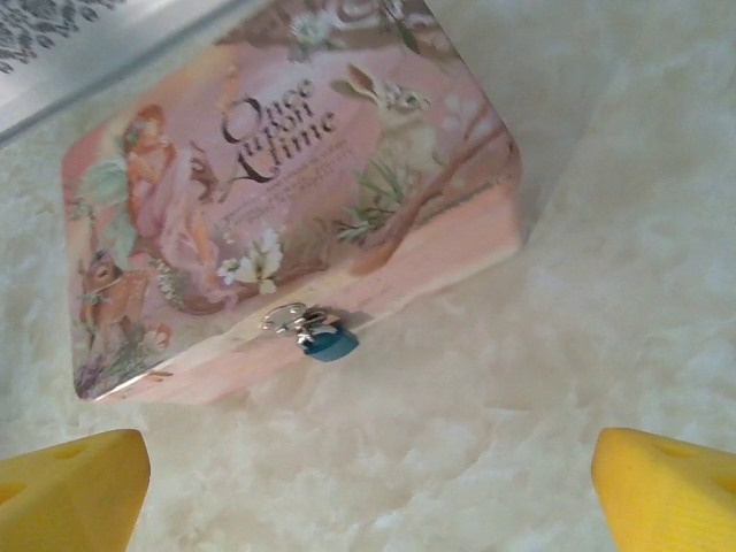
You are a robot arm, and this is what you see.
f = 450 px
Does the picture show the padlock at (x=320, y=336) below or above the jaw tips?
Above
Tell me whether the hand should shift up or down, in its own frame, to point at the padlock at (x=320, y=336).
Down
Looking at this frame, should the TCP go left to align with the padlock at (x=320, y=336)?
Yes
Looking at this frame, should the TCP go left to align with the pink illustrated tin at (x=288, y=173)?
Yes
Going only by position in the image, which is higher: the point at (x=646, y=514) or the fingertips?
The fingertips
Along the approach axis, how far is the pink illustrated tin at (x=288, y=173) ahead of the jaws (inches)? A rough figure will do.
6 in
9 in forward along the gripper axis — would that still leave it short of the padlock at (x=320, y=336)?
No
